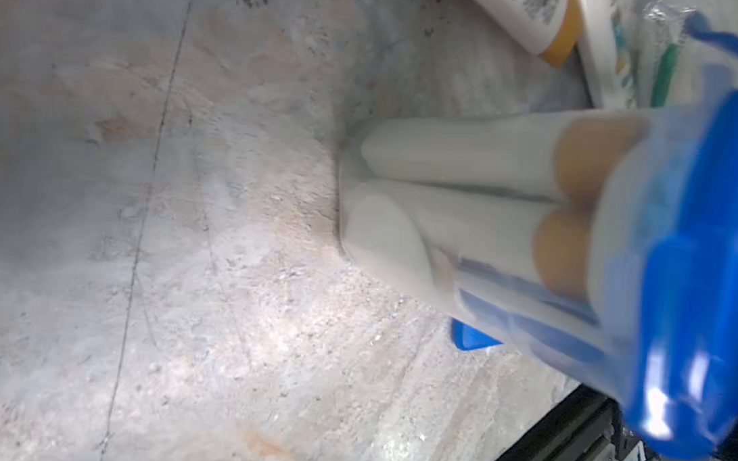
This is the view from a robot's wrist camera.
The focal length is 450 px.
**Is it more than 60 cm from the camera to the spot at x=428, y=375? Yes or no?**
No.

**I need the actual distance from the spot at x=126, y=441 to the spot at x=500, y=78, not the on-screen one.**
Somewhere around 21.5 cm.

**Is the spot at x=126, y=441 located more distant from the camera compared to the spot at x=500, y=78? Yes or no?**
No.

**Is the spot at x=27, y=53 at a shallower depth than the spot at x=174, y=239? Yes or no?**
Yes.

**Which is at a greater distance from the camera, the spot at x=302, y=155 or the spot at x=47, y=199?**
The spot at x=302, y=155 is deeper.

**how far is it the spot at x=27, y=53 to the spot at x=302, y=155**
Best guess: 7.9 cm.

